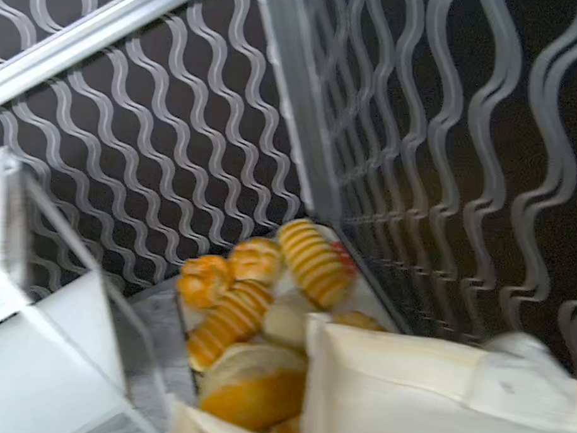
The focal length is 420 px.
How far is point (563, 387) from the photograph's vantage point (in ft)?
0.747

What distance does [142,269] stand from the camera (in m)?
0.701

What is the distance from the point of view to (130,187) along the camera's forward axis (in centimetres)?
60.4

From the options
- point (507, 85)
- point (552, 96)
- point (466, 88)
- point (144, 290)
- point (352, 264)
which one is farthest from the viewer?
point (144, 290)

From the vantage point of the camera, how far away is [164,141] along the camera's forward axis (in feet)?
1.921

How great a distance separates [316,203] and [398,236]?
243 millimetres

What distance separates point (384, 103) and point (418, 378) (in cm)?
23.5

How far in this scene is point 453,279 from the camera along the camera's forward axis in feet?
1.374

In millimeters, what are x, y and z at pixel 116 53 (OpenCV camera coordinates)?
(-212, -190, 495)

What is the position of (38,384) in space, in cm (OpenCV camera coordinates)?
(-27.5, 17.7, 41.2)

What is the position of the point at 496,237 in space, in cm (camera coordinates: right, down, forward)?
(12.7, 1.4, 32.4)

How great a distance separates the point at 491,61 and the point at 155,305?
56.4 centimetres

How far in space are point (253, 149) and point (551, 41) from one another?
0.460 metres

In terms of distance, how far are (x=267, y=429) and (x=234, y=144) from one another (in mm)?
362

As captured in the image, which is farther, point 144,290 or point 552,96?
point 144,290

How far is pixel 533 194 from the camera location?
0.271 metres

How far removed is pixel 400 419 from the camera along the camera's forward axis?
26.7cm

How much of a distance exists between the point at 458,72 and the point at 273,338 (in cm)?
35.8

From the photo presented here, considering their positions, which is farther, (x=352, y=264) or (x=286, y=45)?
(x=352, y=264)

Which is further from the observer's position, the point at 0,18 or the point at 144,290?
the point at 144,290

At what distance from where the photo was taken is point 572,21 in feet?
0.674

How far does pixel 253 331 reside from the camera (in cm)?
57.3

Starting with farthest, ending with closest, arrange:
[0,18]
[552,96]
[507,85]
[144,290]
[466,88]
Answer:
[144,290] > [0,18] > [466,88] > [507,85] > [552,96]
